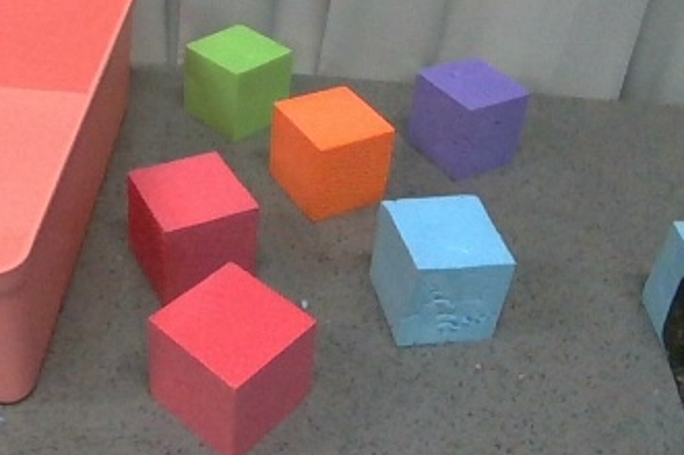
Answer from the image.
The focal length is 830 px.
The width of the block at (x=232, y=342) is 8.0 cm.
